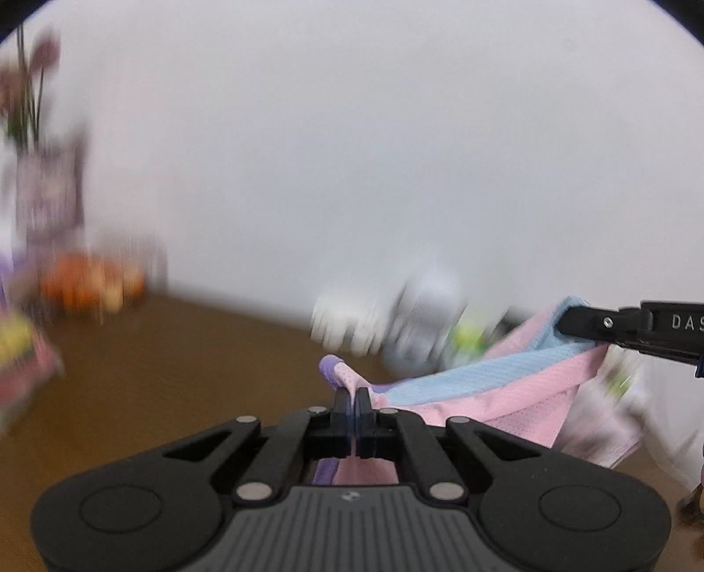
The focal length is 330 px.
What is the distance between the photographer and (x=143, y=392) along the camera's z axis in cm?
28.9

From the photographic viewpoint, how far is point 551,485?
0.06 m

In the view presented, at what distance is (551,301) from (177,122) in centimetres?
63.0

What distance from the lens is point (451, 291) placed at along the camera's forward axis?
1.313ft

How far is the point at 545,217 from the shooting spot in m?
0.39

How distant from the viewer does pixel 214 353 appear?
37.4 cm

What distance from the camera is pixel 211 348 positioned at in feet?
1.25

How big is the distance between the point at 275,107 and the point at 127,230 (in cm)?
31.7

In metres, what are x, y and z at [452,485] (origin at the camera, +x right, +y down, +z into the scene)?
(0.021, 0.036, 0.061)

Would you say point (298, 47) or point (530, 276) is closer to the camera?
point (298, 47)

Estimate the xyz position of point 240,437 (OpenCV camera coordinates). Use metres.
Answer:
(-0.031, 0.032, 0.081)

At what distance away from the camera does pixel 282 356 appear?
1.322ft

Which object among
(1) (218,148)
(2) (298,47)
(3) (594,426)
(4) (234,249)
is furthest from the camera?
(4) (234,249)

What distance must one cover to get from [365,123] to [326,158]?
0.07 metres

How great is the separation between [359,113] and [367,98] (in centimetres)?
2.3

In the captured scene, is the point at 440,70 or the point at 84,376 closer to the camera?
the point at 84,376

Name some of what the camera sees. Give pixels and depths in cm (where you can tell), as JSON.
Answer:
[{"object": "brown table", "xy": [176, 374], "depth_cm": 32.7}, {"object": "garment", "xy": [493, 392]}]

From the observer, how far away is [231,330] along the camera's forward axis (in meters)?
0.42
